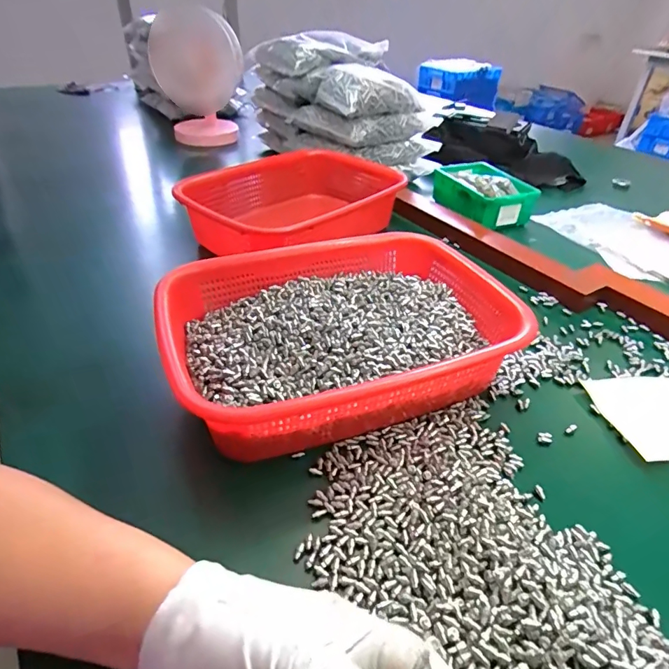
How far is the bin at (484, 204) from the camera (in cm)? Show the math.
Endpoints: (434, 170), (529, 218)
Real span ≈ 16.8 cm
Span in pixels = √((529 - 434)² + (218 - 170)²) = 106 px
Focal length ≈ 450 px
Depth = focal length × real span / span in pixels = 450 × 16.8 / 106 = 71.3 cm
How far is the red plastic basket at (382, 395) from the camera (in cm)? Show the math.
Endpoints: (166, 379), (523, 301)
Real span ≈ 32.1 cm
Span in pixels = √((523 - 166)² + (379 - 301)²) = 365 px
Depth = focal length × real span / span in pixels = 450 × 32.1 / 365 = 39.6 cm
